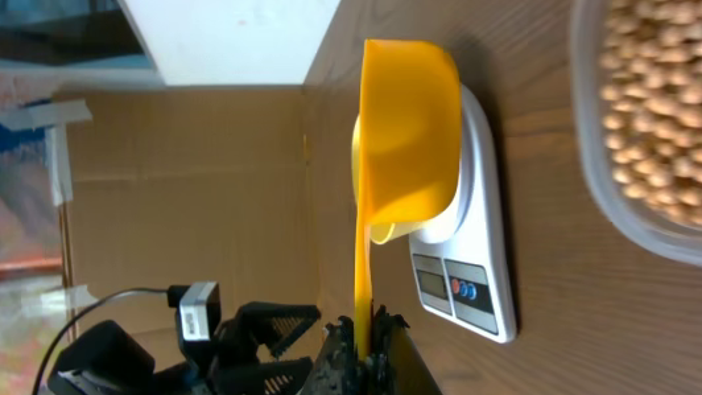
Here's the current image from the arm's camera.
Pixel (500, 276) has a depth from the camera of 31.8 cm.
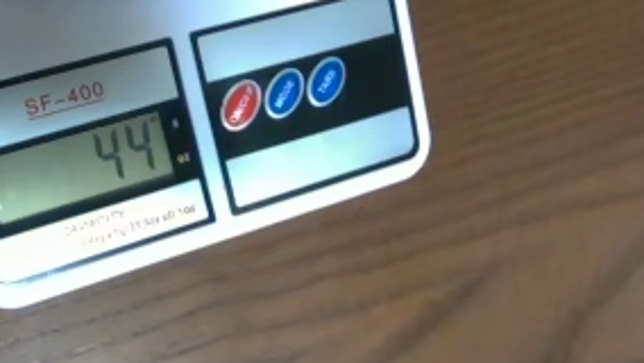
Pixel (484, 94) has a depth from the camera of 28.1 cm.
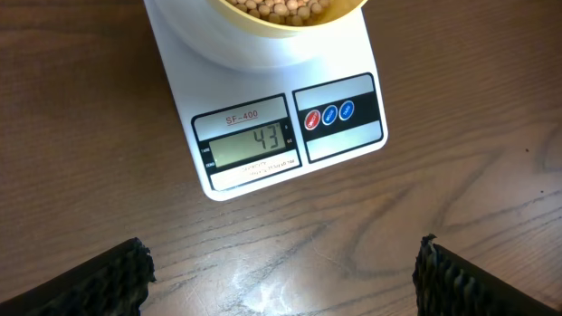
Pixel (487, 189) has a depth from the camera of 28.3 cm.
